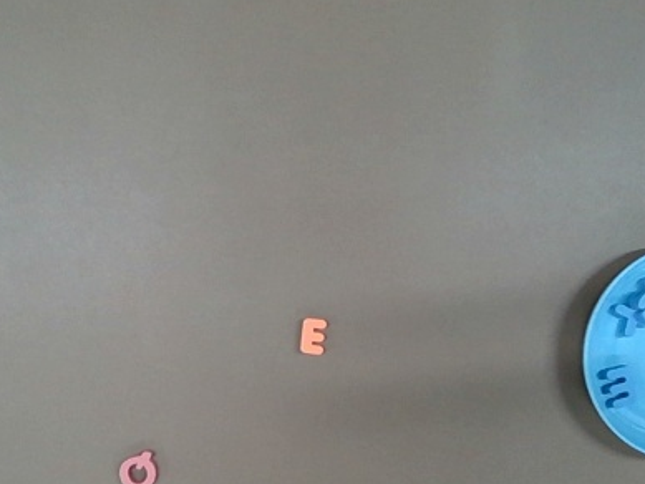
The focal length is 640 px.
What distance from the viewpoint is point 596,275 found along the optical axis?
61.2 centimetres

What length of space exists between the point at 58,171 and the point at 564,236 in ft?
1.503

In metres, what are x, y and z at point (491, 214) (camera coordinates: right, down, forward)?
(0.151, -0.023, 0.602)

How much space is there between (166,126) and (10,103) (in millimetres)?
138

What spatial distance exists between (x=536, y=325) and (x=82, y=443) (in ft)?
1.408

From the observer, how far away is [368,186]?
589 mm

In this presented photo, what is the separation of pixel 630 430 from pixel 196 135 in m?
0.473

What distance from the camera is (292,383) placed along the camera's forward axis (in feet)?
1.888

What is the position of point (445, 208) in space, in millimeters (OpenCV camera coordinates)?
(108, -29, 597)

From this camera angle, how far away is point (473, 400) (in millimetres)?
595

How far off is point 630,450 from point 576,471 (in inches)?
2.18

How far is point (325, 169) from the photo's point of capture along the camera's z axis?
0.585 metres

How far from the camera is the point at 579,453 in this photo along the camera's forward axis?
1.985 feet

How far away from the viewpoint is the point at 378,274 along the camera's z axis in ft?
1.930

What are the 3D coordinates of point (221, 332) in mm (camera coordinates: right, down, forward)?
(-92, 82, 570)

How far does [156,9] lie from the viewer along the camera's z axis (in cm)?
57.2

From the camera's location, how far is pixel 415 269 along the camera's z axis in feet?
1.943

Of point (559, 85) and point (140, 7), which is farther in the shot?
point (559, 85)

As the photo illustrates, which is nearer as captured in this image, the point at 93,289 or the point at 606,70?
the point at 93,289

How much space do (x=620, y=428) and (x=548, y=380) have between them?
0.075m

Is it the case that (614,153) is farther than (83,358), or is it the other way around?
(614,153)
